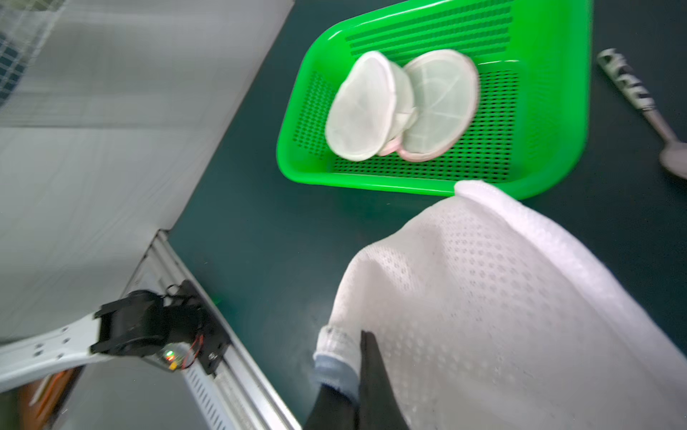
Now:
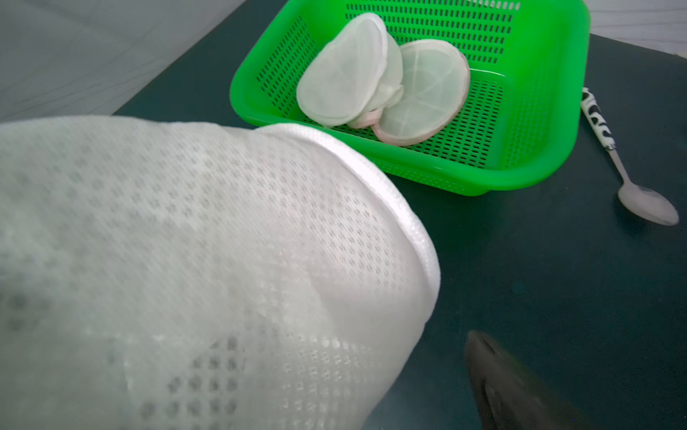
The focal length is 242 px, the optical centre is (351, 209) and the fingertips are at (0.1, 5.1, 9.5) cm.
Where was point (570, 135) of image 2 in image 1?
[579, 130]
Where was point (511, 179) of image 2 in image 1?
[532, 187]
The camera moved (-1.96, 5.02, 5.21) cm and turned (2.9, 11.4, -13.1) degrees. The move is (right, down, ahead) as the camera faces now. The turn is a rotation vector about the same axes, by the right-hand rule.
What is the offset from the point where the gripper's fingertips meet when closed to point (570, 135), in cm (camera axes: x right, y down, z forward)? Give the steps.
Match in image 1: (579, 130)
Lens distortion: small
Corrected for the turn = (579, 130) rotated by (-2.9, -11.4, 13.1) degrees = (509, 194)
Disparity in x = 509 - 570 = -61 px
Pixels from centre = 509 - 351 = 158 px
Depth = (focal length * move right - pixels from centre * move ahead) / disparity = (242 * (-1.96) - 158 * 5.21) / (-61) = (-474.32 - 823.18) / (-61) = -1297.5 / (-61) = 21.3 cm
Right of the camera ≈ 19.3 cm
Down from the camera ≈ -6.1 cm
Offset = (right, down, depth) - fingertips = (19.3, -6.1, 21.3) - (0.1, 5.1, 9.5) = (19.2, -11.2, 11.8) cm
If I closed now, would that point be between the fingertips? no
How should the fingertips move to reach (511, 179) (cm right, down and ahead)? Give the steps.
Match in image 1: (532, 187)
Lens distortion: small
Corrected for the turn = (532, 187) rotated by (-2.9, -11.4, 13.1) degrees = (465, 233)
Disparity in y = 233 - 179 = 54 px
Pixels from centre = 233 - 209 = 24 px
Depth = (focal length * move down - pixels from centre * move ahead) / disparity = (242 * 5.02 - 24 * 5.21) / 54 = (1214.84 - 125.04) / 54 = 1089.8 / 54 = 20.2 cm
Right of the camera ≈ 13.2 cm
Down from the camera ≈ -2.3 cm
Offset = (right, down, depth) - fingertips = (13.2, -2.3, 20.2) - (0.1, 5.1, 9.5) = (13.1, -7.4, 10.7) cm
If I closed now, would that point be between the fingertips? no
